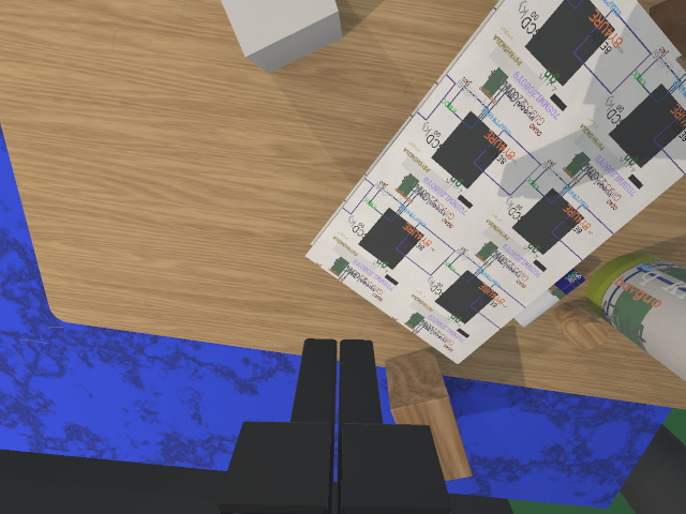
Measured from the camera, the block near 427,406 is 20.1 centimeters away.
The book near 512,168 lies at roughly 16.8 centimeters from the camera.
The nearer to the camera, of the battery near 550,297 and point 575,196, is point 575,196.
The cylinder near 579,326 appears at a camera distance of 20.1 centimeters.
